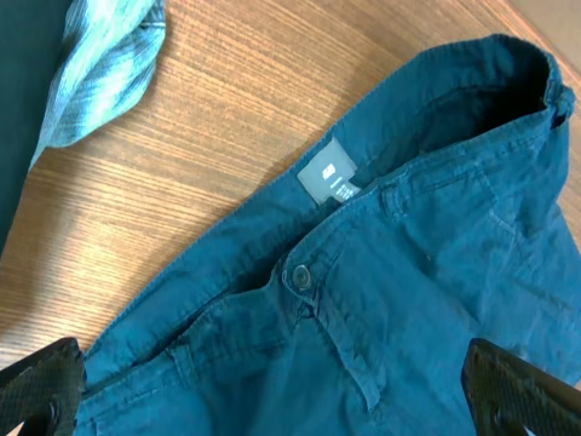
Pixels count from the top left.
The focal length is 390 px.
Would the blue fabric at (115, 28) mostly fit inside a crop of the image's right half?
No
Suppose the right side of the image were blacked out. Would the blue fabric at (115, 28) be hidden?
No
